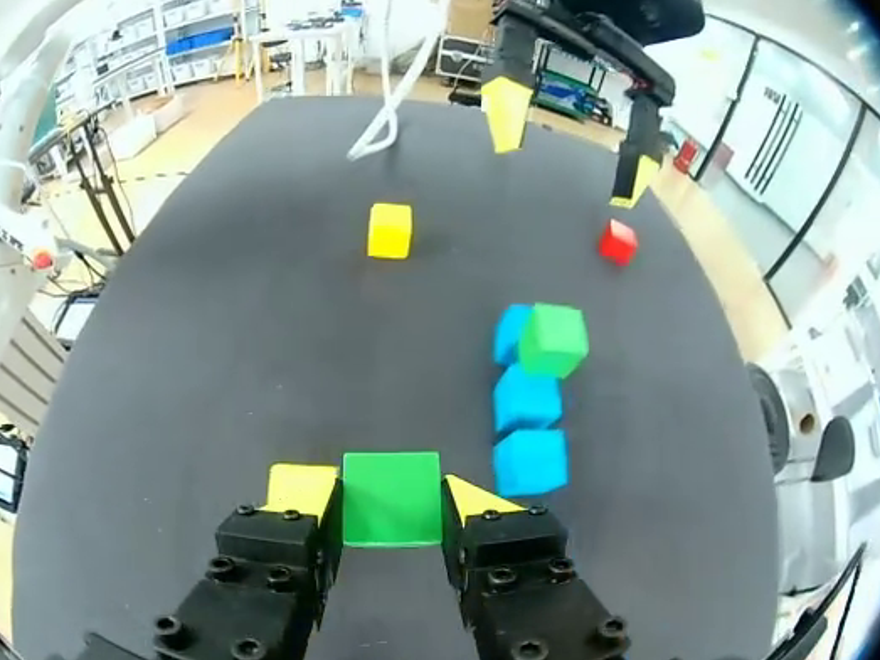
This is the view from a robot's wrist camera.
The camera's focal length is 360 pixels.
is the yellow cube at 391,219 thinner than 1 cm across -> no
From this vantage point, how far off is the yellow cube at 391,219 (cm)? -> 25.6
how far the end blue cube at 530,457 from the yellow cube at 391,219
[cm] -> 19.2
